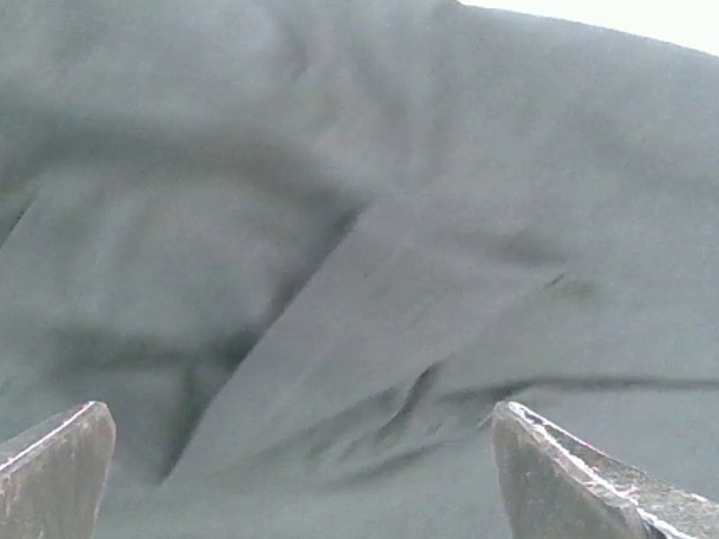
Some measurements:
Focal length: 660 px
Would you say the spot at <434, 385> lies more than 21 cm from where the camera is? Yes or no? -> yes
